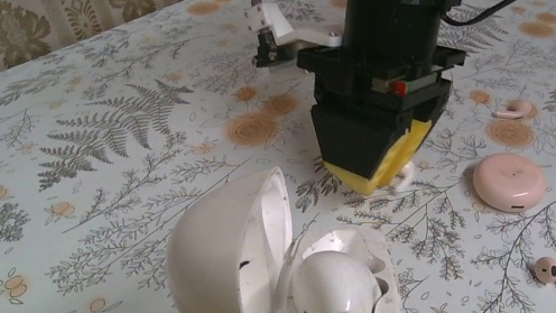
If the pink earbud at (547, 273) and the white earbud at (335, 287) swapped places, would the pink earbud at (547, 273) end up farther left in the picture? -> yes
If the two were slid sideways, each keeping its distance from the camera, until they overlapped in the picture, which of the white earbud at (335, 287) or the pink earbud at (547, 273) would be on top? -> the white earbud
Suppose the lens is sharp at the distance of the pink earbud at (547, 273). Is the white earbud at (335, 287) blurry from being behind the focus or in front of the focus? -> in front of the focus
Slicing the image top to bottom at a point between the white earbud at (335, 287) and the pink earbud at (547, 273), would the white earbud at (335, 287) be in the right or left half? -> left
